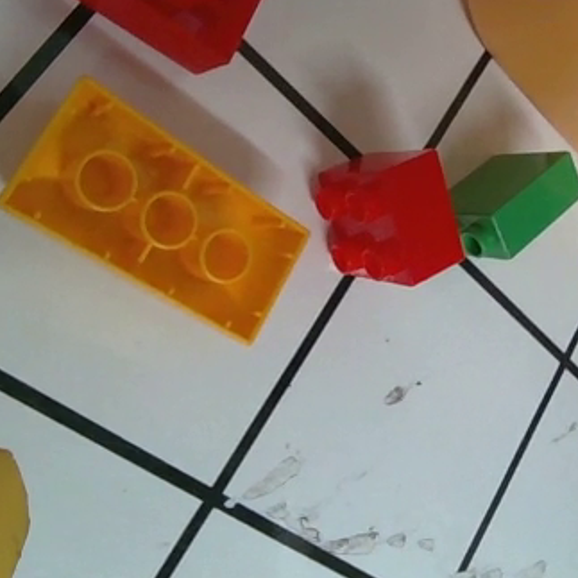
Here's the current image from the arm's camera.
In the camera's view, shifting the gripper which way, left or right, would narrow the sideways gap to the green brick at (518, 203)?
Right
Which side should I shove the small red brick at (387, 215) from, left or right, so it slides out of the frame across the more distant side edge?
Right
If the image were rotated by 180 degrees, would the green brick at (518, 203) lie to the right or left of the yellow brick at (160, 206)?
Left
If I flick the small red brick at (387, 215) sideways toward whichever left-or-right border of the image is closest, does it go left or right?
Right
